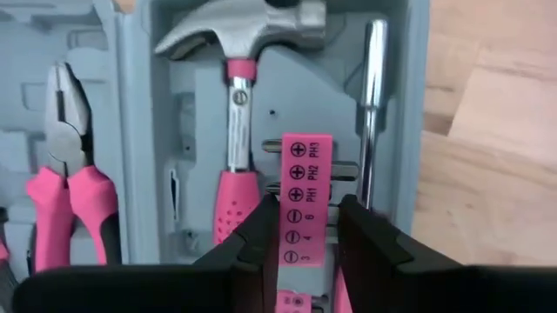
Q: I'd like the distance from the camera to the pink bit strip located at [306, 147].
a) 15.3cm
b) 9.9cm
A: b
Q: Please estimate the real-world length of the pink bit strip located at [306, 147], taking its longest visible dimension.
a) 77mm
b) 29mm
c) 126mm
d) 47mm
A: d
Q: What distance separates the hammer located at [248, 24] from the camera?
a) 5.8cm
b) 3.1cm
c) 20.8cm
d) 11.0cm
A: d
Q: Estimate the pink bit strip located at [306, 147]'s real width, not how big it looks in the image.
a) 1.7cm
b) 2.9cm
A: a
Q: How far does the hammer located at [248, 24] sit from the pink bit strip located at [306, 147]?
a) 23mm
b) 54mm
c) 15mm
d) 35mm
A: b
